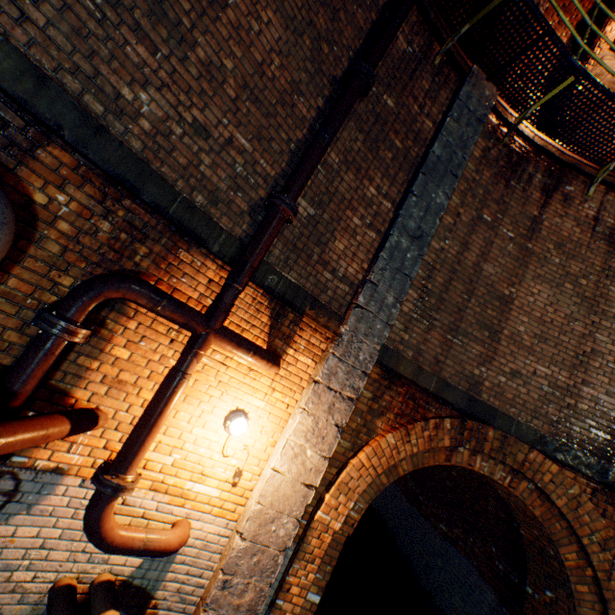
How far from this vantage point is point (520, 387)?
15.8ft

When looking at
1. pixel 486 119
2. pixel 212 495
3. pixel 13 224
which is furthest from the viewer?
pixel 486 119

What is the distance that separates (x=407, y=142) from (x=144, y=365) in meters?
4.77

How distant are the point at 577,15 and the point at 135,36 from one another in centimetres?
802

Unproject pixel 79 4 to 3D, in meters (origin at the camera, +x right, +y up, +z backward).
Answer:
(-1.66, 2.20, -2.24)

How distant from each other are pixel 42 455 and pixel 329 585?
829 cm

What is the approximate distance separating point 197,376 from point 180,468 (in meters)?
1.01

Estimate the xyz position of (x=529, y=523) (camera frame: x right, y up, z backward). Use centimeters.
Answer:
(339, -329, -469)

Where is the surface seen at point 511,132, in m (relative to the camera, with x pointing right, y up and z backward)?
(3.63, 3.12, -5.47)

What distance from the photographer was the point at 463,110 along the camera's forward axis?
5000 mm

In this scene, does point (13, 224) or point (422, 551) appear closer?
point (13, 224)

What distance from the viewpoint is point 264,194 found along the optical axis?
11.8ft

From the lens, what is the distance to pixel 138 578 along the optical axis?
3.17 metres

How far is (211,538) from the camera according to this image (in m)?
3.51

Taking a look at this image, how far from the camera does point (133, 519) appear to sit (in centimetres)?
312

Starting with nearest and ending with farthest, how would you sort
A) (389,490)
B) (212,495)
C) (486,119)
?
1. (212,495)
2. (486,119)
3. (389,490)

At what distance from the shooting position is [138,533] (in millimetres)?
2818

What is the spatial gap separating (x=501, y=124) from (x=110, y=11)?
19.9ft

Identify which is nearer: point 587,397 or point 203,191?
point 203,191

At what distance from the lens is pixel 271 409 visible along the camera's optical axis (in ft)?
12.5

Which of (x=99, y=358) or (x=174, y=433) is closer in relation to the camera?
(x=99, y=358)

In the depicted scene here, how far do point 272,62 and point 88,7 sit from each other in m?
1.75

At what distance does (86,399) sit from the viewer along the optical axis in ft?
9.07
